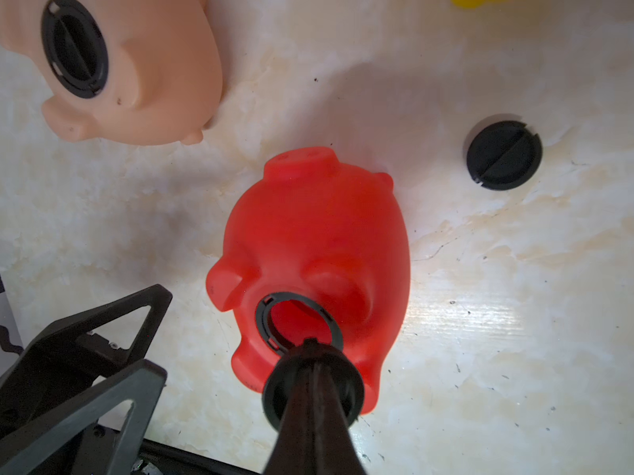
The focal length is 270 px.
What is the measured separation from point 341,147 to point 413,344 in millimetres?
151

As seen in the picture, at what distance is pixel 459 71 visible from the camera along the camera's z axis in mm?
162

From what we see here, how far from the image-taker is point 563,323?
174 mm

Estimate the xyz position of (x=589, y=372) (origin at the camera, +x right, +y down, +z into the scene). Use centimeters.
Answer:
(17.4, 8.0, 17.5)

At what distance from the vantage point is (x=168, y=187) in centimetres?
25.8

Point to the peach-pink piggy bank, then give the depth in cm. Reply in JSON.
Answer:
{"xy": [156, 82], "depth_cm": 14.0}

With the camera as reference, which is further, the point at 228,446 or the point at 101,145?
the point at 228,446

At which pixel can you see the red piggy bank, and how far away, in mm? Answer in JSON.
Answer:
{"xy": [313, 230], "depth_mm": 111}

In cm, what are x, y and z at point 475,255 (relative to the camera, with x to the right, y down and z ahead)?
(10.7, 1.1, 18.2)

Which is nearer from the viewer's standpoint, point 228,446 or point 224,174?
point 224,174

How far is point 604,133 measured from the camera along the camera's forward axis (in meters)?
0.15

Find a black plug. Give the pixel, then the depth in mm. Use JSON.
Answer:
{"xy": [277, 397], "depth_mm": 91}

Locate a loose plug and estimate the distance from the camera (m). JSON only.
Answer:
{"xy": [504, 155], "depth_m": 0.159}

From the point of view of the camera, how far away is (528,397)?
19.1cm

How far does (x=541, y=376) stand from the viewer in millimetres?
185

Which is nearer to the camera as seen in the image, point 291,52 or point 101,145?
point 291,52

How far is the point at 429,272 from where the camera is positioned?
0.19m

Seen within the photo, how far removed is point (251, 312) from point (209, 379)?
0.708 ft

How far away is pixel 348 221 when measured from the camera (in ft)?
0.37

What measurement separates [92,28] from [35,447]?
180 millimetres

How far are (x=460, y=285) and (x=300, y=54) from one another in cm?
19.3
